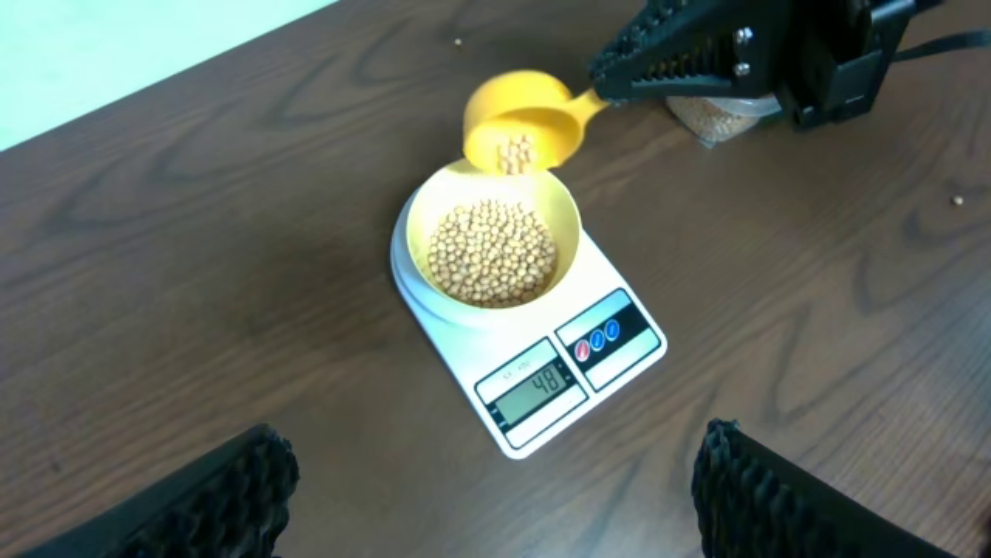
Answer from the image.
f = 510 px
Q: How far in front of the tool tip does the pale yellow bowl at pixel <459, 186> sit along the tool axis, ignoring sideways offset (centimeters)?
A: 30.0 cm.
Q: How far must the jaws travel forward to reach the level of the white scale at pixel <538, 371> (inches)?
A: 9.3 in.
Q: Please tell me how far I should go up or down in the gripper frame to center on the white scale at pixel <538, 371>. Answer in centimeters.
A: Down by 15.3 cm.
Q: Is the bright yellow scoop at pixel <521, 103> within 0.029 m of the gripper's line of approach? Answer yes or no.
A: No.
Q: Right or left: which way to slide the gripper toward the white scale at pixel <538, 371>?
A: Right.
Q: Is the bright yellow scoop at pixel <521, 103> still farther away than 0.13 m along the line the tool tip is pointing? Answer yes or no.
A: Yes.
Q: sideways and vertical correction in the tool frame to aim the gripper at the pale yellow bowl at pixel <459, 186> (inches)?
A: Left by 1.2 in; down by 1.2 in.
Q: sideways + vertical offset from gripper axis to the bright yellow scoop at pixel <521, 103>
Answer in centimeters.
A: Right by 1.0 cm; up by 4.2 cm.
